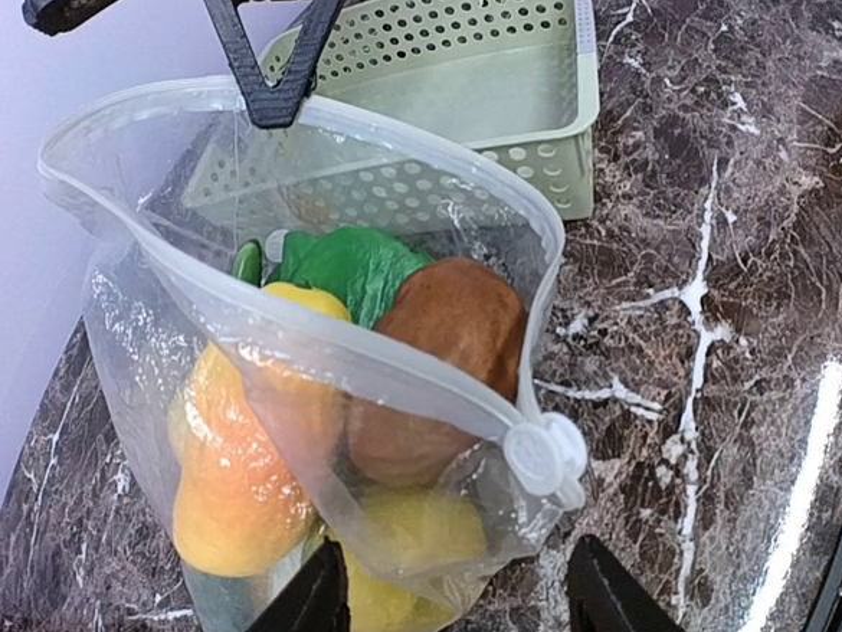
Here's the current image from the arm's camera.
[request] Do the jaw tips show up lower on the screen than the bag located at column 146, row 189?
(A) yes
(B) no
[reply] (A)
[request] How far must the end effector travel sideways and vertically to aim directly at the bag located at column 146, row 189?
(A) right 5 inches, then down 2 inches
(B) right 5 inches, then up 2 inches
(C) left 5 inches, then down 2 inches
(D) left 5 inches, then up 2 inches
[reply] (D)
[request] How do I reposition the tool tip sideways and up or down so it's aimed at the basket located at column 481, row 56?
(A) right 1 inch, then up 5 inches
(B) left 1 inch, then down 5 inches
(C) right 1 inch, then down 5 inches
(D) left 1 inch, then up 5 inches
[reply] (A)
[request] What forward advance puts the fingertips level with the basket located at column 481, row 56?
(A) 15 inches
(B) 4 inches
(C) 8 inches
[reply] (A)
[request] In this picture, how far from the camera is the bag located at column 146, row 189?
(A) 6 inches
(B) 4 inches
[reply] (A)
